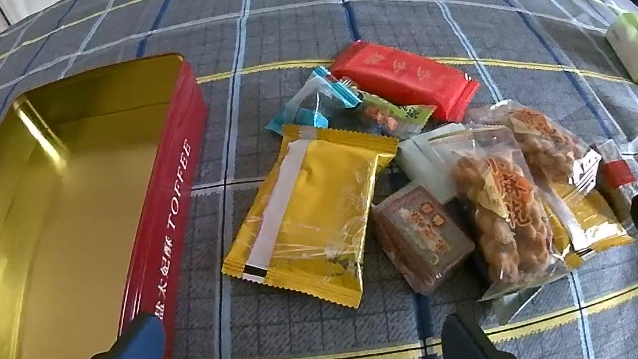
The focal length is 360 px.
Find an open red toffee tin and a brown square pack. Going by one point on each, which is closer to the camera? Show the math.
Open red toffee tin: pixel (33, 238), depth ≈ 21.2 cm
Brown square pack: pixel (422, 238), depth ≈ 16.8 cm
Compare the depths: 16.8 < 21.2
Closer to the camera: brown square pack
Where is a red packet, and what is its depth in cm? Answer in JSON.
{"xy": [405, 78], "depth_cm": 23.4}
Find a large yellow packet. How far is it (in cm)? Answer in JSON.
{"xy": [312, 215], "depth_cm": 18.6}
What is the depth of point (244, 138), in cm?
23.7
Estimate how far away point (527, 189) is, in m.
0.160
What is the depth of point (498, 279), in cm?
14.7
